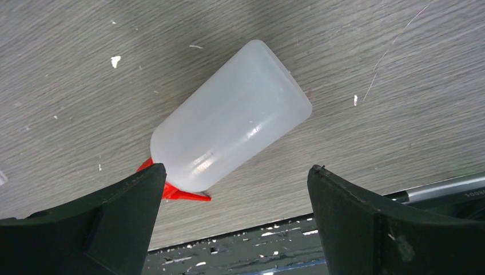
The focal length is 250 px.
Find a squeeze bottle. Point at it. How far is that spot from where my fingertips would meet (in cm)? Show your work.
Where the fingertips would meet: at (234, 170), depth ≈ 14.9 cm
Squeeze bottle: at (250, 104), depth ≈ 13.6 cm
Forward = object depth − fingertip depth = 13.6 − 14.9 = -1.3 cm
Right of the fingertips ≈ 0.9 cm
Down from the fingertips ≈ -3.8 cm
Straight-line distance = √(forward² + right² + down²) = √((-1.3)² + 0.9² + (-3.8)²) = 4.1 cm
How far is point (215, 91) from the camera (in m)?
0.147
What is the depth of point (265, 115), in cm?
13.7
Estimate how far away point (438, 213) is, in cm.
20.9
